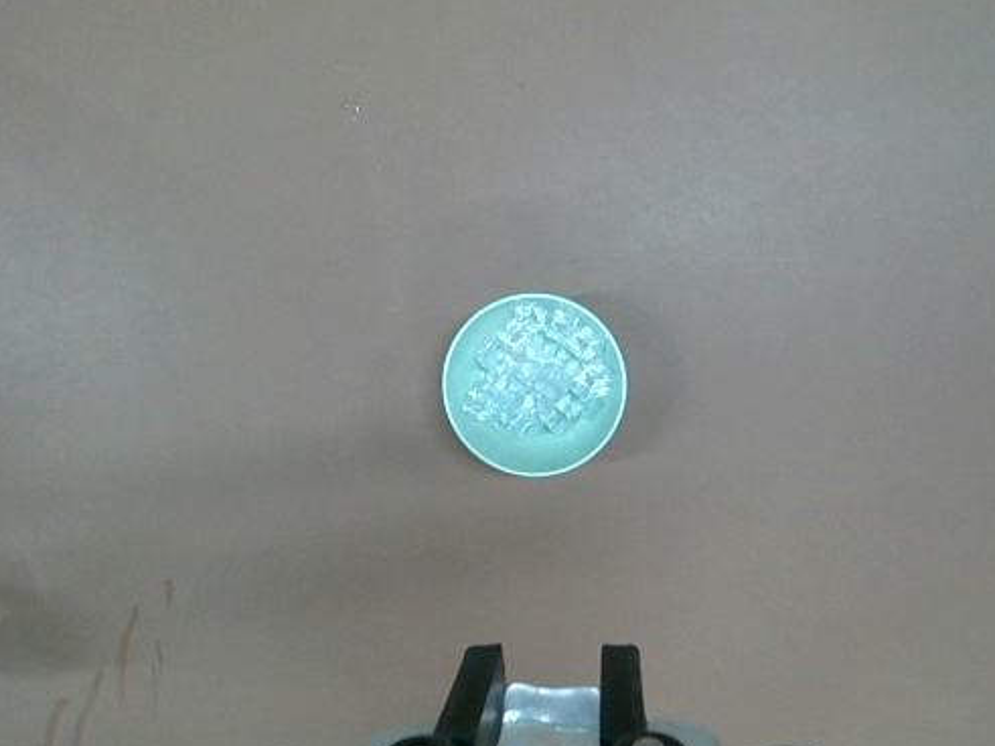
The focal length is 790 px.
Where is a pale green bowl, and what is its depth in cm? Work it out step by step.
Location: (542, 455)
Endpoints: (442, 386), (627, 386)
Size in pixels = 627 - 442 = 185 px
Physical size ≈ 13.9 cm
Depth = focal length × physical size / size in pixels = 790 × 13.9 / 185 = 59.4 cm
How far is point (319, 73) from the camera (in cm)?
59.2
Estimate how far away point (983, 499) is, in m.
0.642
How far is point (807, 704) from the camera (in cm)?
66.5
